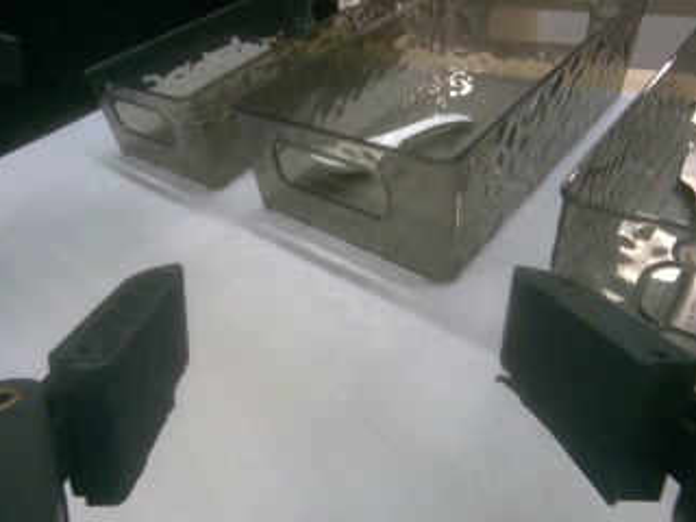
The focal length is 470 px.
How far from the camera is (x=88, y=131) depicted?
1.553 feet

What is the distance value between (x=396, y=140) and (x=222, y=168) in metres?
0.131

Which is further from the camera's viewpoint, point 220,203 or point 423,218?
point 220,203

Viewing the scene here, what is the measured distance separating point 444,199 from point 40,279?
0.270 m

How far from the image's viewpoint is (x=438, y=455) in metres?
0.191

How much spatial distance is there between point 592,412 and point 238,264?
0.241m

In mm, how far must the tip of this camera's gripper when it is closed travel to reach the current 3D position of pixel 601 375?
56

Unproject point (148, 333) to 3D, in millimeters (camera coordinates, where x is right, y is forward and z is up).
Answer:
(-32, 74, -12)

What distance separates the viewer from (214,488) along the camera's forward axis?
189 mm

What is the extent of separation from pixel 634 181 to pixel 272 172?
21.3 cm

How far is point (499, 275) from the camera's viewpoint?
0.260 m

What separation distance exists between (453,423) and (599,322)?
13.6 cm

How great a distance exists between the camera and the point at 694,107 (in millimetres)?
352

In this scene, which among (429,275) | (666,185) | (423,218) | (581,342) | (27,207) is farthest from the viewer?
(27,207)

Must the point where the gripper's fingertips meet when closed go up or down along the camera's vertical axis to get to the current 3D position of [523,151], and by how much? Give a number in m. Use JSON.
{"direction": "up", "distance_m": 0.066}

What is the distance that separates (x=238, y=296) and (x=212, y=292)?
18 mm

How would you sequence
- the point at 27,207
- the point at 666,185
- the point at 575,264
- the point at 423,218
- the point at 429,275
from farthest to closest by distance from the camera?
the point at 27,207 → the point at 666,185 → the point at 429,275 → the point at 423,218 → the point at 575,264

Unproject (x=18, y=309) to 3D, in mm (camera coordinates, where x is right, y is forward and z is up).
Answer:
(-212, 284, -32)

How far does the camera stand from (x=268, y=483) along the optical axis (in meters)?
0.188

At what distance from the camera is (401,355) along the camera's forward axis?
228 mm

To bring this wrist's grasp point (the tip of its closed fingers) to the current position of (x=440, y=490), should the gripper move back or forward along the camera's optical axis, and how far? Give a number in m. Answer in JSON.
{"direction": "forward", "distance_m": 0.069}

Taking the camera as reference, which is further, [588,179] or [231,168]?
[231,168]

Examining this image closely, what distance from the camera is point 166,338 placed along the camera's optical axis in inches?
3.20

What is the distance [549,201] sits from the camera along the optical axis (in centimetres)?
30.0

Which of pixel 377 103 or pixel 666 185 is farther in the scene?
pixel 377 103

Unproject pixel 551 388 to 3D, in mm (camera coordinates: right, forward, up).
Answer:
(35, 86, -22)

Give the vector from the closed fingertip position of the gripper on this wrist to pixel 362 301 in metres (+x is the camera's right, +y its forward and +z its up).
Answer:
(0.009, 0.144, -0.015)
